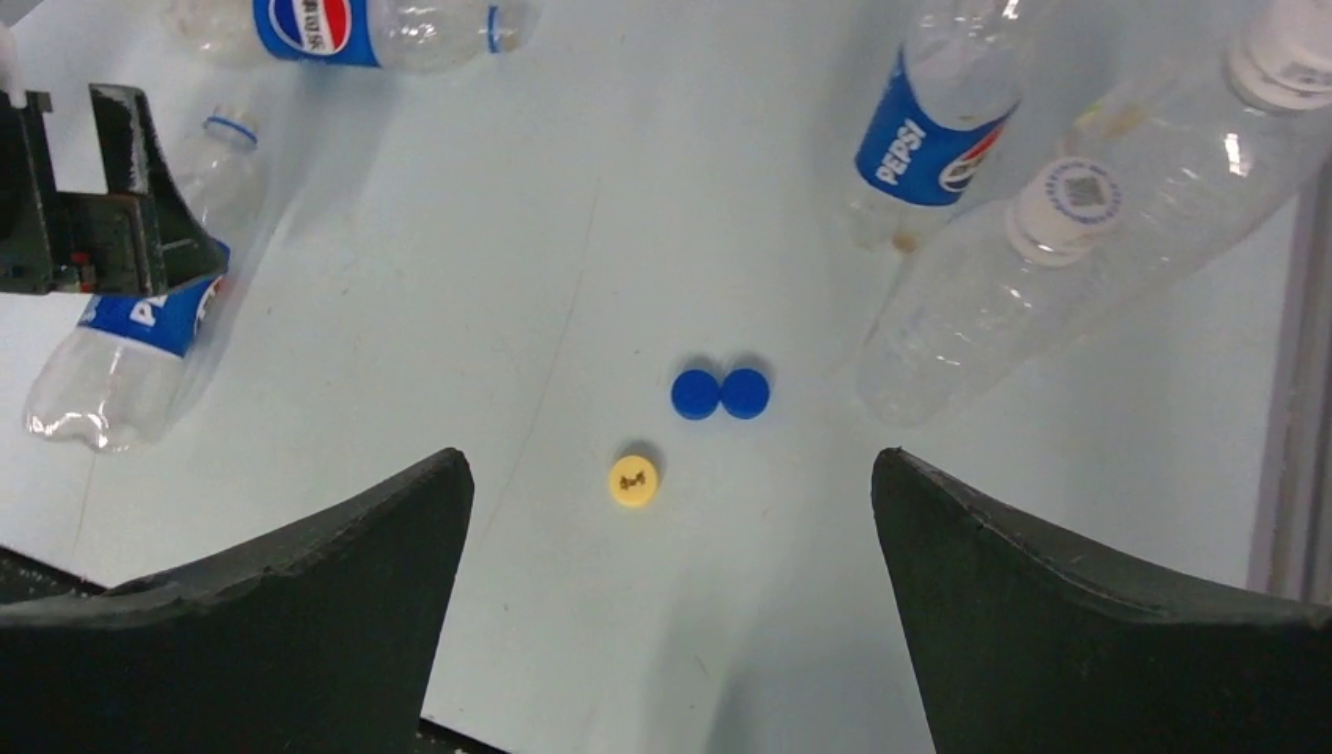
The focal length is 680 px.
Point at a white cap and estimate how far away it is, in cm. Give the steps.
Location: (1065, 211)
Opposite edges: (1033, 181), (1092, 240)
Apparent size = sqrt((1092 - 1033)^2 + (240 - 181)^2) = 83 px
Physical size: about 2.7 cm
Depth = focal length * physical size / apparent size = 680 * 2.7 / 83 = 22.1 cm
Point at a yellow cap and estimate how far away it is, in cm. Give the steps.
Location: (630, 479)
Opposite edges: (608, 481), (658, 481)
Apparent size = 658 - 608 = 50 px
Physical size: about 3.0 cm
Depth = focal length * physical size / apparent size = 680 * 3.0 / 50 = 40.8 cm
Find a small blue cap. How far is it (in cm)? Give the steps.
Location: (696, 391)
Opposite edges: (695, 369), (695, 420)
Apparent size = 420 - 369 = 51 px
Physical size: about 3.1 cm
Depth = focal length * physical size / apparent size = 680 * 3.1 / 51 = 41.3 cm
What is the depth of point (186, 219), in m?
0.370
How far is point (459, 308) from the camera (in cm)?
44.2
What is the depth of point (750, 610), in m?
0.390
